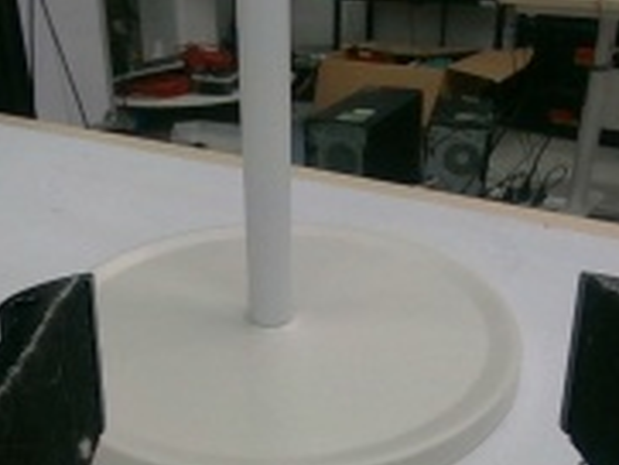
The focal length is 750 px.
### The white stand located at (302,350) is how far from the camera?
29.9 centimetres.

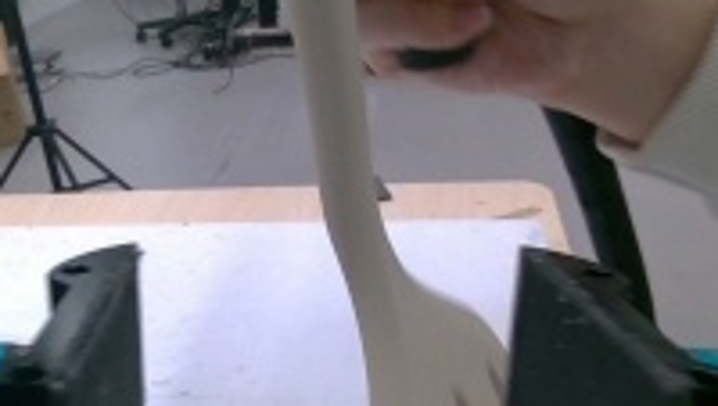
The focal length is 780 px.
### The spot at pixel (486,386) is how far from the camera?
18.2 centimetres.

